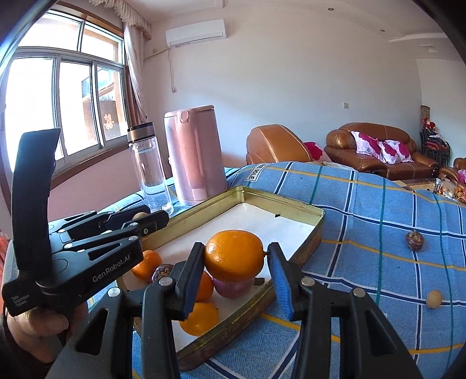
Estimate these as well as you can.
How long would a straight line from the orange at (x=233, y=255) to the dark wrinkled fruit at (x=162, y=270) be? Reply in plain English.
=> Estimated: 144 millimetres.
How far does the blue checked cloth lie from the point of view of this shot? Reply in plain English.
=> Estimated at 218 millimetres.
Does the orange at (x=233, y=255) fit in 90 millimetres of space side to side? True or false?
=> true
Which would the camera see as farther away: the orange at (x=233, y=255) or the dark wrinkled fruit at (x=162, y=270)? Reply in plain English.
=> the dark wrinkled fruit
